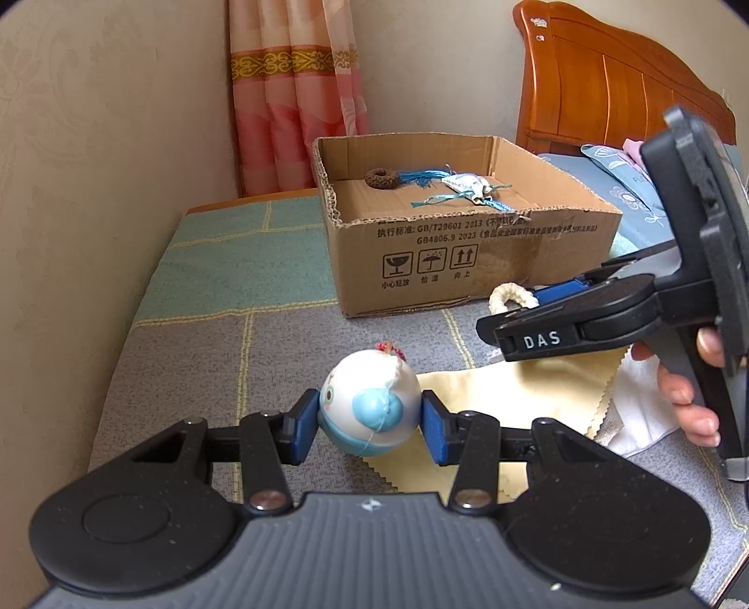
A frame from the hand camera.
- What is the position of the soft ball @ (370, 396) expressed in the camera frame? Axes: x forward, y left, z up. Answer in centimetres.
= (12.2, 0.0, -2.9)
